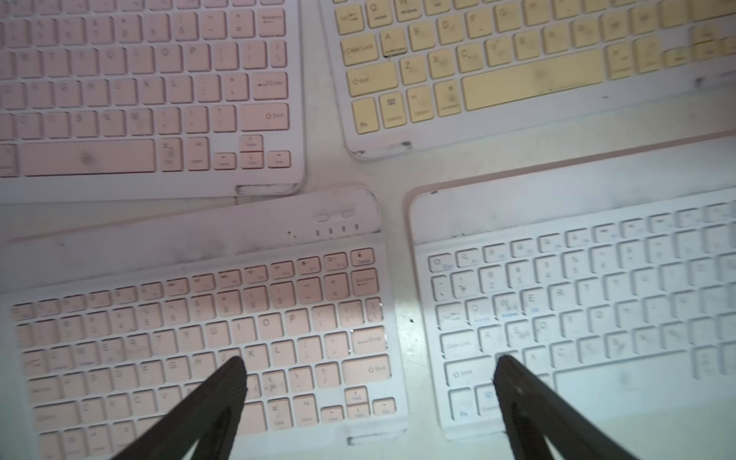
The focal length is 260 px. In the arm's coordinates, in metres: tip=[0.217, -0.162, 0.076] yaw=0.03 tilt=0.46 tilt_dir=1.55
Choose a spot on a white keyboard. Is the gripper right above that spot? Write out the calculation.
White keyboard: pixel (151, 94)
Spot straight below the gripper: (366, 312)
Gap right in the picture ≈ -0.128 m
Gap up in the picture ≈ 0.124 m
Picture right, in the arm's axes = (cos(yaw), sin(yaw)) = (cos(0.03), sin(0.03)) = (1.000, 0.030)
Picture up, in the arm's axes = (-sin(yaw), cos(yaw)) = (-0.030, 1.000)
Move = gap right * picture right + gap up * picture up = -0.128 * (1.000, 0.030) + 0.124 * (-0.030, 1.000) = (-0.132, 0.120) m
New position = tip + move = (0.217, -0.162) + (-0.132, 0.120) = (0.085, -0.042) m
Length of the move = sqrt((-0.132)^2 + 0.120^2) = 0.178 m
Lined up (within 0.02 m)? 0.178 >= 0.02, so no
